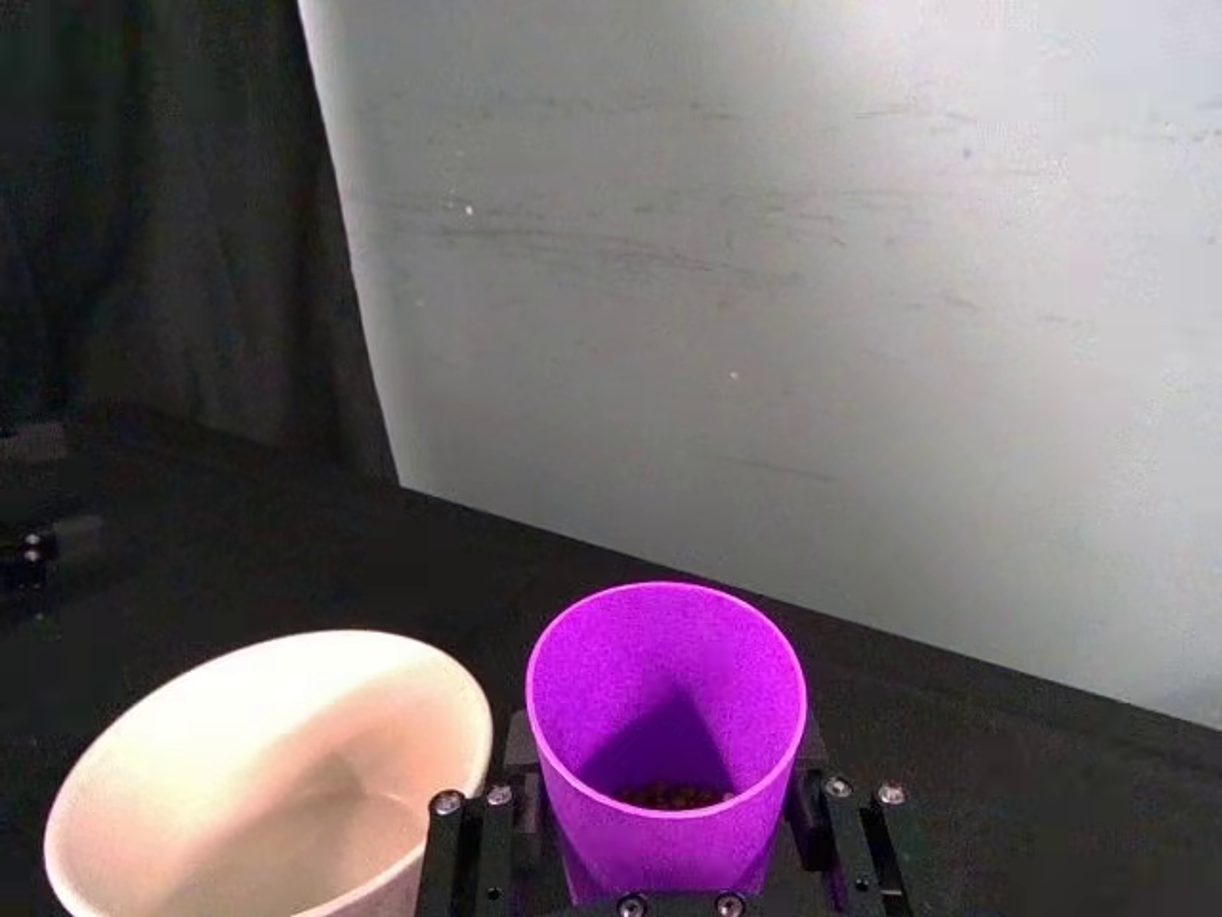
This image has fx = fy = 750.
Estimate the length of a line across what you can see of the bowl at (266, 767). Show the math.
Real size ≈ 13.3 cm
Opposite edges: (71, 773), (485, 773)
Size in pixels = 485 − 71 = 414 px
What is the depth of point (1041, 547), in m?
0.66
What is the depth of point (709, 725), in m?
0.17
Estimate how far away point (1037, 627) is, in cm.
68.7
